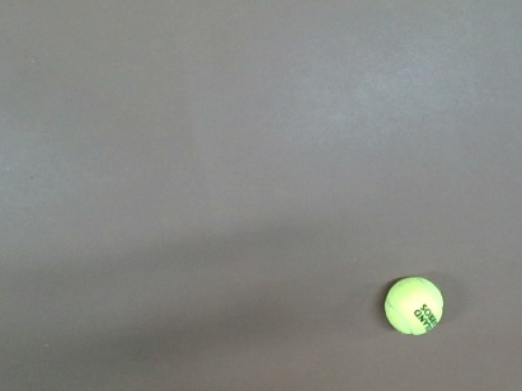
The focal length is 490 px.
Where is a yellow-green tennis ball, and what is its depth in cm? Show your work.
Location: (414, 304)
Edge pixels: (385, 305), (442, 305)
Size in pixels = 442 - 385 = 57 px
Actual size ≈ 6.6 cm
Depth = focal length × actual size / size in pixels = 490 × 6.6 / 57 = 56.7 cm
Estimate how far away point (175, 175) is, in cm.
58.9
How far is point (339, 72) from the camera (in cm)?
56.6
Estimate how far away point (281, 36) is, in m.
0.558
